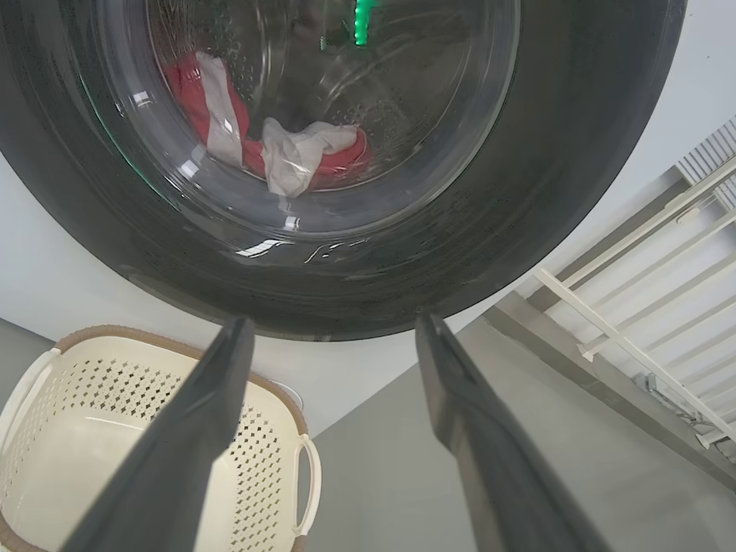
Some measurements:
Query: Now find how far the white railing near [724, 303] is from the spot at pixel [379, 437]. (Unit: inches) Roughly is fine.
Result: It's about 57 in.
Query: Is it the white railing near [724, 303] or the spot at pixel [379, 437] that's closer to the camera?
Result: The spot at pixel [379, 437] is closest.
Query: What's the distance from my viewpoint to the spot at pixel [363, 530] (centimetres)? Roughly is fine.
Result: Maybe 63 cm.
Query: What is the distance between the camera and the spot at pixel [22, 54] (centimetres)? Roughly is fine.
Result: 25 cm.
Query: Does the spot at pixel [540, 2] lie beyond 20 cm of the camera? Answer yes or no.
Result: yes
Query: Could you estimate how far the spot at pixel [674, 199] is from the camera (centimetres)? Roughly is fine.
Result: Somewhere near 136 cm.
